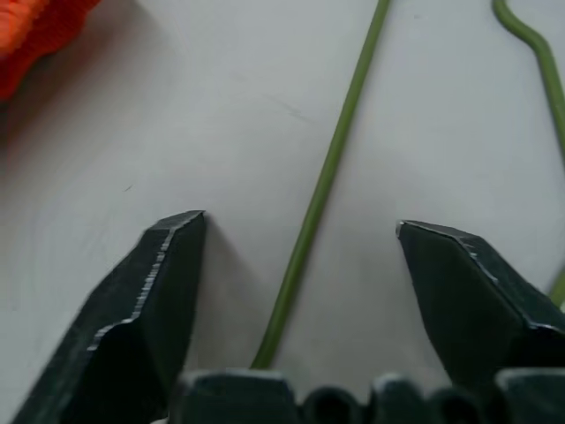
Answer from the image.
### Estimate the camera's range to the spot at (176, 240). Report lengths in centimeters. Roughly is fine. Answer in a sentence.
In camera coordinates, the spot at (176, 240) has a depth of 7cm.

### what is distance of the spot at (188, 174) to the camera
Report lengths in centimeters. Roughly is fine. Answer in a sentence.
From the lens, the spot at (188, 174) is about 11cm away.

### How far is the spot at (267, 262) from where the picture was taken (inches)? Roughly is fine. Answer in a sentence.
The spot at (267, 262) sits 4in from the camera.

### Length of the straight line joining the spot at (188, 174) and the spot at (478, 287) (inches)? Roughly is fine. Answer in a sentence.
The Euclidean distance from the spot at (188, 174) to the spot at (478, 287) measures 3in.

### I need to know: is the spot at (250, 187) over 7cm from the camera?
Yes

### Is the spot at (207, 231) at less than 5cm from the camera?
No

